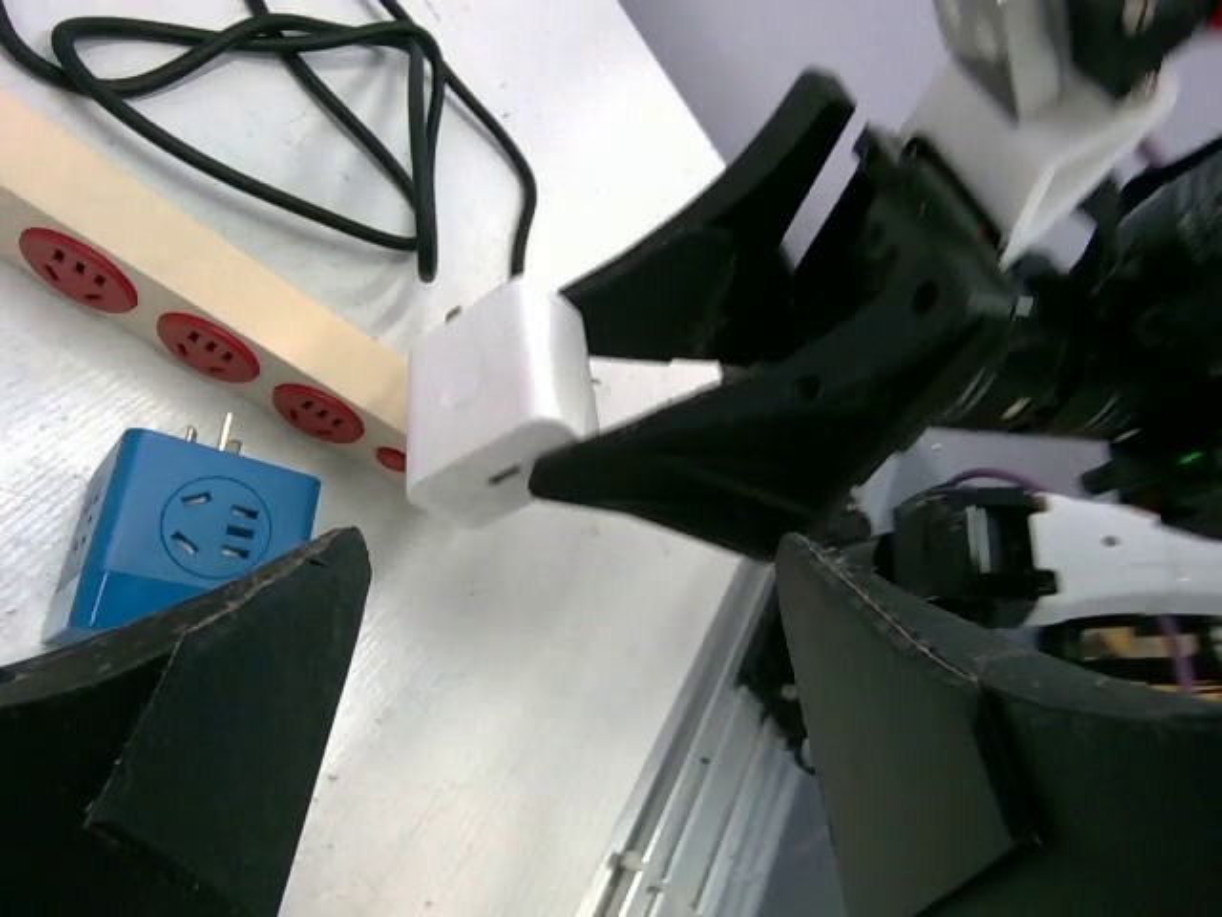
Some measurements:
Question: how wide would u say the white plug at [499, 381] is
(Unit: cm) Number only.
Answer: 5.6

Question: Compute the norm of the vector from the blue adapter at [180, 514] to the white plug at [499, 381]. (Unit: cm) Number only.
Answer: 10.2

